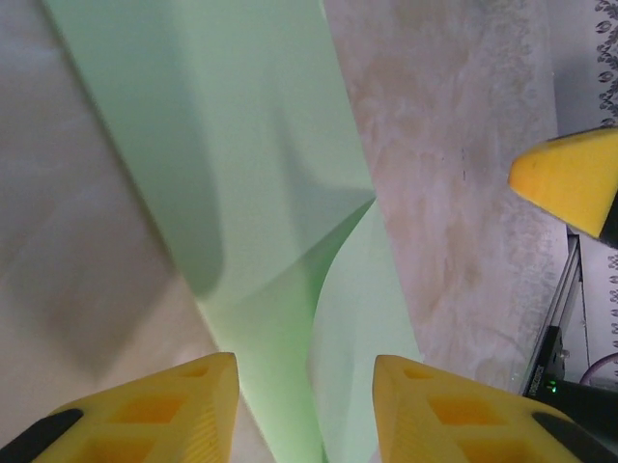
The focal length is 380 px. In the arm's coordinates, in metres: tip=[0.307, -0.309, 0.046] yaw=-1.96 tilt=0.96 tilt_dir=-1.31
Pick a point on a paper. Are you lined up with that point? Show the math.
Paper: at (219, 96)
Going straight down, the gripper lands at: (232, 353)
Error right in the image ≈ -0.008 m
Error up in the image ≈ 0.075 m
Image right, in the arm's axes = (cos(yaw), sin(yaw)) = (cos(-1.96), sin(-1.96)) = (-0.379, -0.925)
Image up, in the arm's axes = (-sin(yaw), cos(yaw)) = (0.925, -0.379)
Move = error right × image right + error up × image up = -0.008 × (-0.379, -0.925) + 0.075 × (0.925, -0.379) = (0.072, -0.021) m
Target = tip + move = (0.307, -0.309) + (0.072, -0.021) = (0.379, -0.330) m
Distance to move = √(0.072² + (-0.021)²) = 0.075 m
Lined up (within 0.02 m)? 0.075 ≥ 0.02, so no
